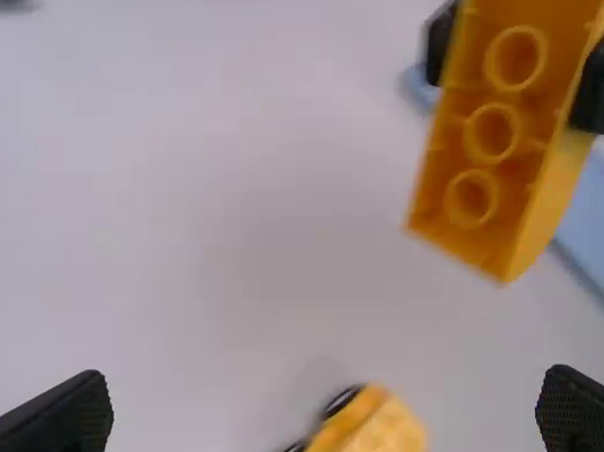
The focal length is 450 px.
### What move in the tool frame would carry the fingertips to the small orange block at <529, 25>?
right by 0.039 m, then up by 0.070 m, then forward by 0.024 m

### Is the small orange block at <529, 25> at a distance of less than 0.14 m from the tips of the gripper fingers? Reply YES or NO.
YES

